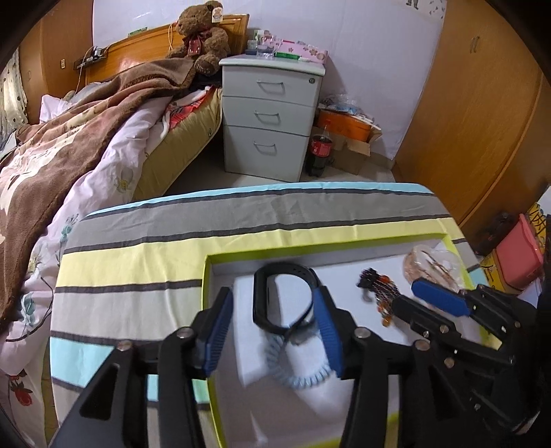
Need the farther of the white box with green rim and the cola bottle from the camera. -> The cola bottle
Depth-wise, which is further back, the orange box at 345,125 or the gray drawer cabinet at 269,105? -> The orange box
